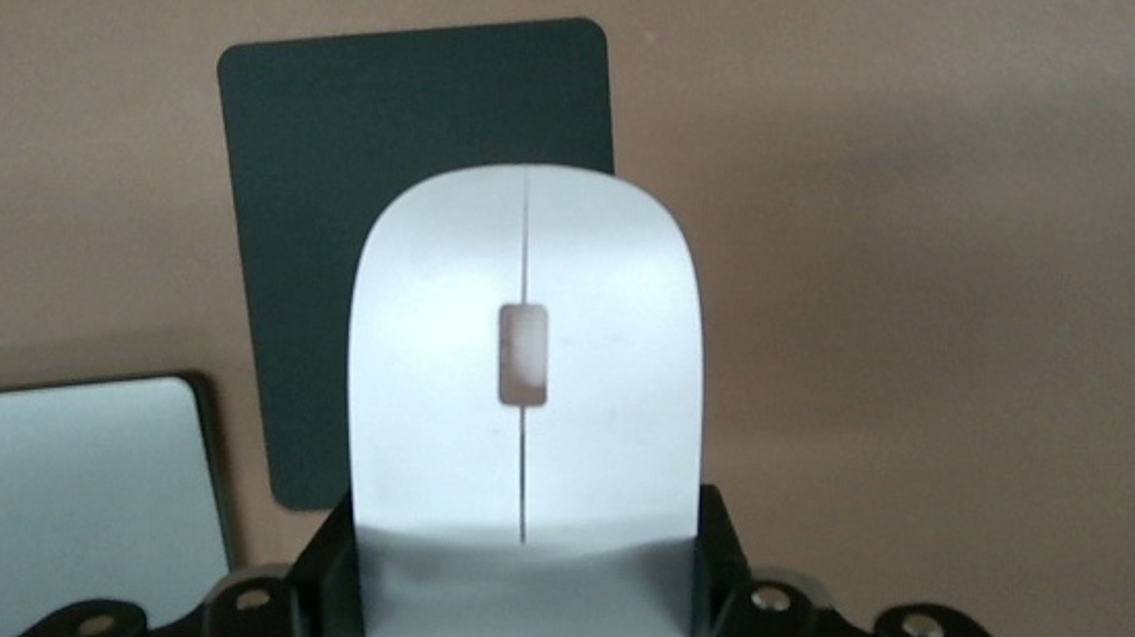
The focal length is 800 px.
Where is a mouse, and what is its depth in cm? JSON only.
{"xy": [527, 347], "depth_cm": 12.7}
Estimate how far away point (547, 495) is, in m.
0.130
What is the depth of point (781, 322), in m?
0.344
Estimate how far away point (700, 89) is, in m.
0.330
